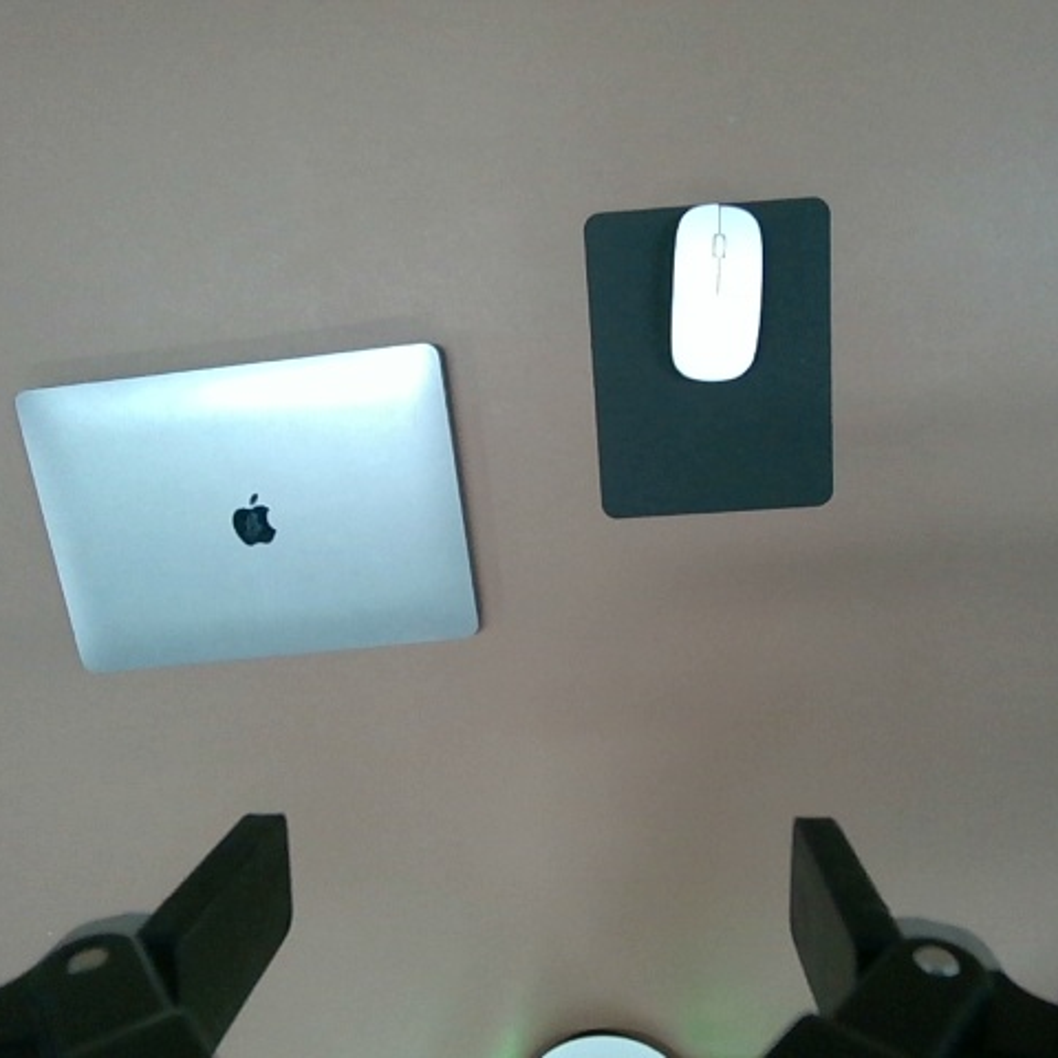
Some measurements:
Please tell me how long the silver laptop is. -> The longest visible dimension of the silver laptop is 306 mm.
check: width of the silver laptop < 100 mm? Reply YES or NO. -> NO
For the mouse, is its width over 100 mm? Reply YES or NO. -> NO
